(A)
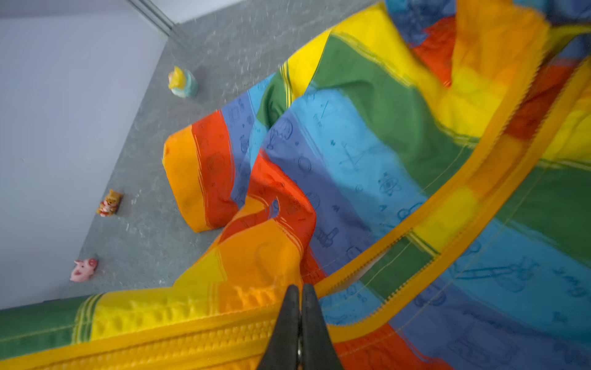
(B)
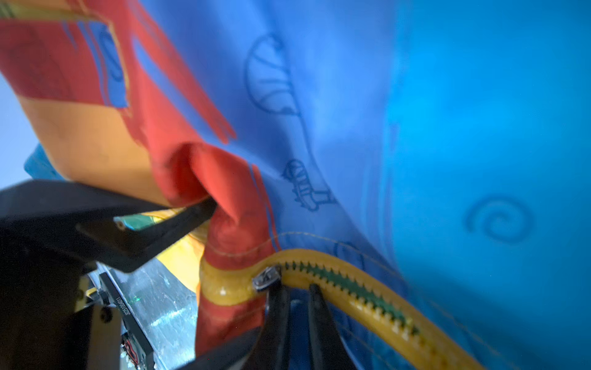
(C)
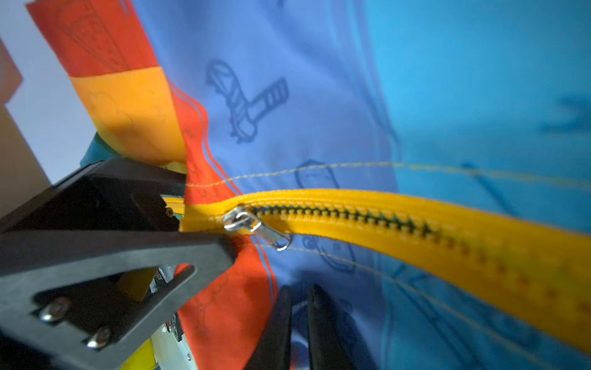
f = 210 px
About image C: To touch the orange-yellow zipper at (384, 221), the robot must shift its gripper 1 inch to the right, 2 inches up and 0 inches back.
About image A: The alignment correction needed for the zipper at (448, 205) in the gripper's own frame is 5 inches to the right and 0 inches up.
